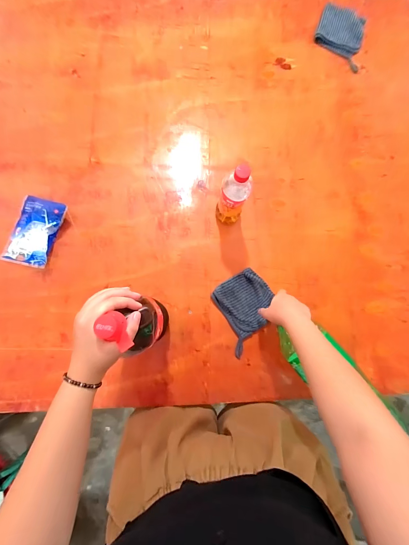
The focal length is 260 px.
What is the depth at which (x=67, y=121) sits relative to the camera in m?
0.70

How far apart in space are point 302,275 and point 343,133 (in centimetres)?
41.8

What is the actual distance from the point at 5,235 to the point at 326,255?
0.81 meters

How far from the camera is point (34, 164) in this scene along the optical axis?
0.67 metres

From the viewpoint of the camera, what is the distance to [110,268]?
65.4 cm

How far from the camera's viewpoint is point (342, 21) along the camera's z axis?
752 mm

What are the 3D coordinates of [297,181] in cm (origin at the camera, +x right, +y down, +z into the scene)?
(25.1, -24.5, 70.5)

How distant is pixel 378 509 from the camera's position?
242mm

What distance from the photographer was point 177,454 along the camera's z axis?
0.40 meters

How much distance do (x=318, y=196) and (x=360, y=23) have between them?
523mm

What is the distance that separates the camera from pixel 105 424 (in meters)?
1.17

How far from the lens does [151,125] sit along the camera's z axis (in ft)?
2.33

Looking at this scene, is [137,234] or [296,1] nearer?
[137,234]

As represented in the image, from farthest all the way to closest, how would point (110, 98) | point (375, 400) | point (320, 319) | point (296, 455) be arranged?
point (110, 98) → point (320, 319) → point (296, 455) → point (375, 400)

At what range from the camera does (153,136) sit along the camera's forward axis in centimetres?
70.9

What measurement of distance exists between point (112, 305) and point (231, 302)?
0.35 m

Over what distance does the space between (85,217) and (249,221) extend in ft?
1.38

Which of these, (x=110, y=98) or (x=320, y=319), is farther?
(x=110, y=98)

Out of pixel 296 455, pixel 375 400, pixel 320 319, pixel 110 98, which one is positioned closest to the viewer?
pixel 375 400

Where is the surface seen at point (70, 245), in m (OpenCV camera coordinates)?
(-0.335, -0.066, 0.653)

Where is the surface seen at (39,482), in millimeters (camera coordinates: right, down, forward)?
(-187, 237, 296)

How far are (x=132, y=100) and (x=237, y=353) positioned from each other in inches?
28.57

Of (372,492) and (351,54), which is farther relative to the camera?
(351,54)
